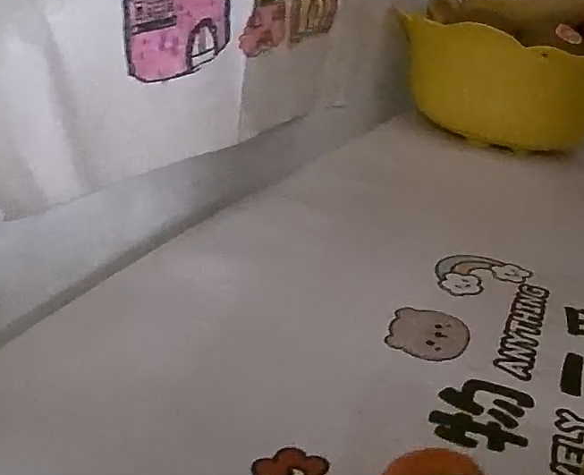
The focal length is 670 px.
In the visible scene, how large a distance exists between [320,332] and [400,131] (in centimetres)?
34.7

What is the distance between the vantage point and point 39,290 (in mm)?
258

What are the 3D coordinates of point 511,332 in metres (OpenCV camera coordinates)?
(0.091, 0.039, 0.267)

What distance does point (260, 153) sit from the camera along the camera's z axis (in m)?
0.407

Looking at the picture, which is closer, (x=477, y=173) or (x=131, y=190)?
(x=131, y=190)

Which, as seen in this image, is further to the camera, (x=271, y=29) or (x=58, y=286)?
(x=271, y=29)

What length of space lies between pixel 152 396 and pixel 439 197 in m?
0.259

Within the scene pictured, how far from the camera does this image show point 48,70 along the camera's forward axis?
0.744 feet

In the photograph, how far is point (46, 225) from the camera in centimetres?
25.5

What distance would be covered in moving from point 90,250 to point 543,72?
361mm

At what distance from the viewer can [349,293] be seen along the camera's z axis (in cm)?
28.7

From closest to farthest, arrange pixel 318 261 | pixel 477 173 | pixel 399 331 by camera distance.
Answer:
pixel 399 331 → pixel 318 261 → pixel 477 173

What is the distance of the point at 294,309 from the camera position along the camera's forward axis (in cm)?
27.0

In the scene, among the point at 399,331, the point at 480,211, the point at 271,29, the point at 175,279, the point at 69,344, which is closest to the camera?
the point at 69,344

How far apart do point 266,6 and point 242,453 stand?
0.799 feet

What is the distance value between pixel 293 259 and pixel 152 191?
7.6 centimetres

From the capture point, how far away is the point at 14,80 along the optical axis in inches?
8.37

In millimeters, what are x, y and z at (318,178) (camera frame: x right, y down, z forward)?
(16, -37, 424)

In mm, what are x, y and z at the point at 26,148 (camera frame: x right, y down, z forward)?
(-91, -32, 213)

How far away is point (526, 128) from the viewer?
517mm

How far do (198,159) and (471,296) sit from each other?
15.6cm

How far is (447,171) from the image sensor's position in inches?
18.62

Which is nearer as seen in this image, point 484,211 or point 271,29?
point 271,29
